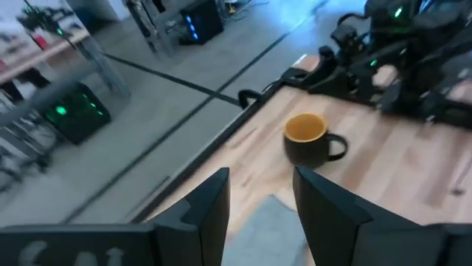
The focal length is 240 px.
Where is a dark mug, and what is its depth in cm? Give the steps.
Position in the image: (308, 143)
Edges: (304, 114), (322, 164)
Size in pixels = √((322 - 304)² + (164 - 114)²) = 53 px
Real size ≈ 11.7 cm
Distance from the camera = focal length · real size / size in pixels = 240 · 11.7 / 53 = 53.0 cm
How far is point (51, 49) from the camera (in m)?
1.958
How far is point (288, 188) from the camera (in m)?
0.542
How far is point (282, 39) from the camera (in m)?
2.615
